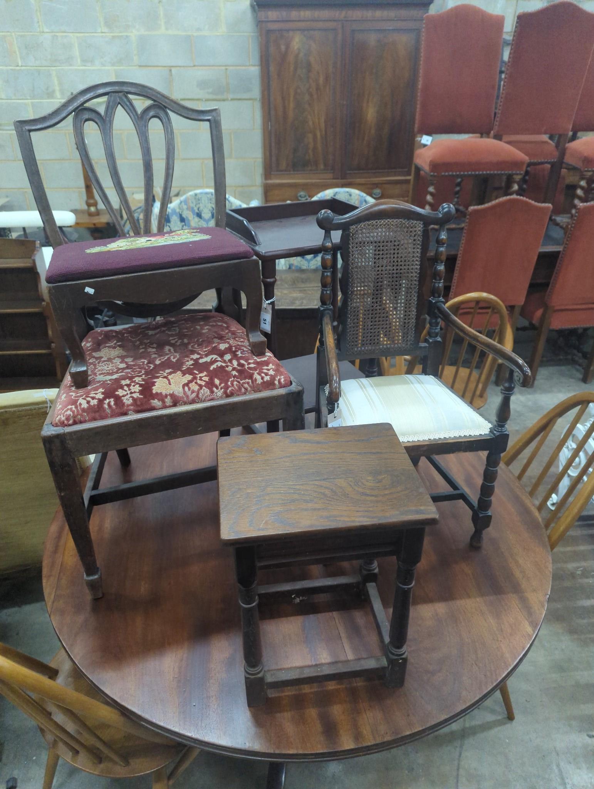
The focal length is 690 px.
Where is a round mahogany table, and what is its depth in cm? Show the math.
Pixel: (201, 629)
Opposite edges: (51, 613), (536, 625)
Size in the image = √((536 − 51)² + (625 − 613)²) = 485 px
True size ≈ 96.8 cm
Distance = focal length × true size / size in the image = 690 × 96.8 / 485 = 137.7 cm
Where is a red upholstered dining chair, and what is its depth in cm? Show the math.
Pixel: (161, 350)
Opposite edges: (102, 590), (137, 85)
Size in the image = √((137 − 102)² + (590 − 85)²) = 506 px
True size ≈ 105.1 cm
Distance = focal length × true size / size in the image = 690 × 105.1 / 506 = 143.3 cm
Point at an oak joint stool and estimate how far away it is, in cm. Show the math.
Pixel: (319, 530)
Opposite edges: (314, 431), (333, 679)
Size in the image = √((333 − 314)² + (679 − 431)²) = 249 px
True size ≈ 42.6 cm
Distance = focal length × true size / size in the image = 690 × 42.6 / 249 = 118.0 cm
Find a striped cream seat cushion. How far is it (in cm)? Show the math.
Pixel: (409, 407)
Opposite edges: (341, 395), (490, 424)
Size in the image = √((490 − 341)² + (424 − 395)²) = 152 px
True size ≈ 35.2 cm
Distance = focal length × true size / size in the image = 690 × 35.2 / 152 = 159.8 cm
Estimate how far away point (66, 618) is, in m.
1.383
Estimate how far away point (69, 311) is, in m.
1.344
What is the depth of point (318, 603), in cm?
143.0
